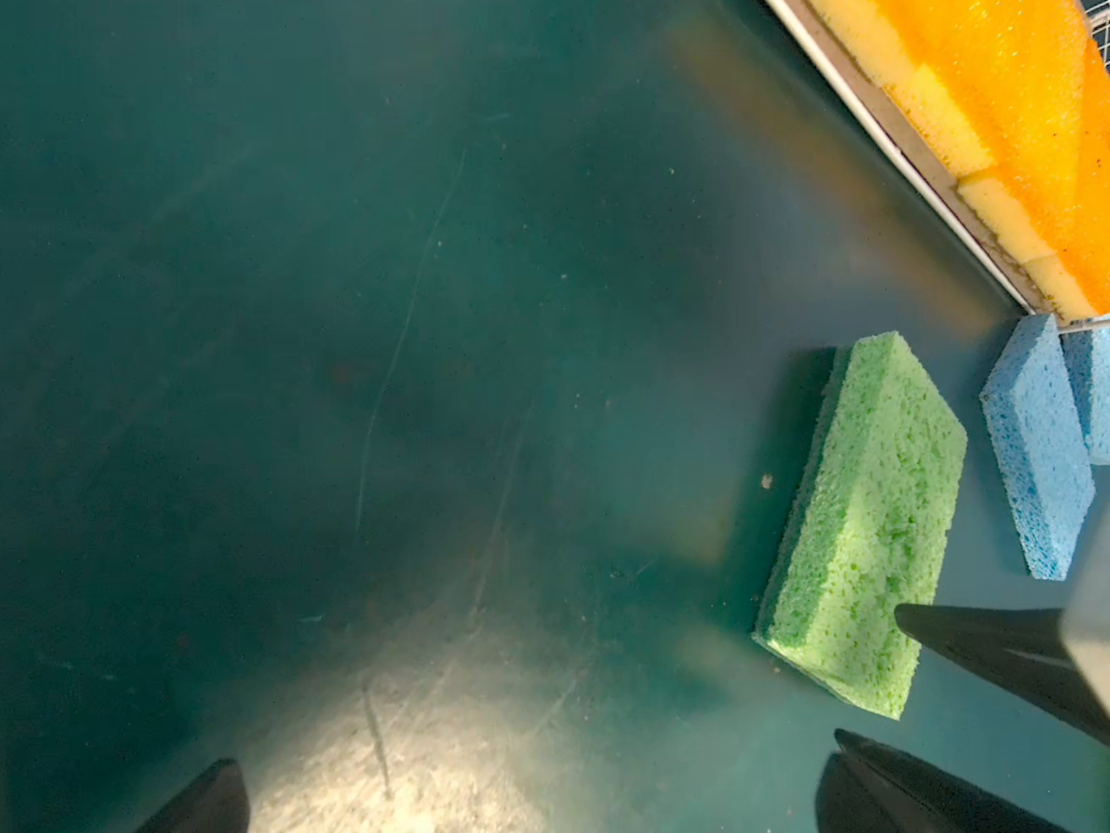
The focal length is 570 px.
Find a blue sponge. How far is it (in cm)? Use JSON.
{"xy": [1030, 408], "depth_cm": 28.8}
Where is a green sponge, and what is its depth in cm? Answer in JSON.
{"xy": [872, 514], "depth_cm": 19.2}
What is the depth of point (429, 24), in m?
0.129
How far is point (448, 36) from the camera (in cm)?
13.1
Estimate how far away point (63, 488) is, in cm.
9.4
